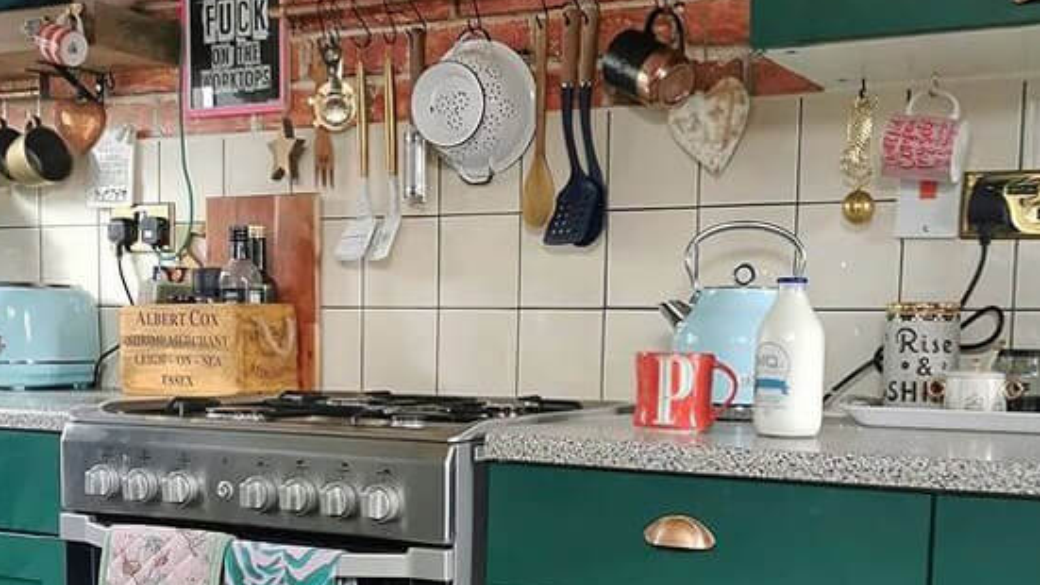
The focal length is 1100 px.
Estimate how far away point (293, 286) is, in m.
2.076
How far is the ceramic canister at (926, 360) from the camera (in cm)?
155.0
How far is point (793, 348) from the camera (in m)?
1.362
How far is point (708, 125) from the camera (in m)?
1.753
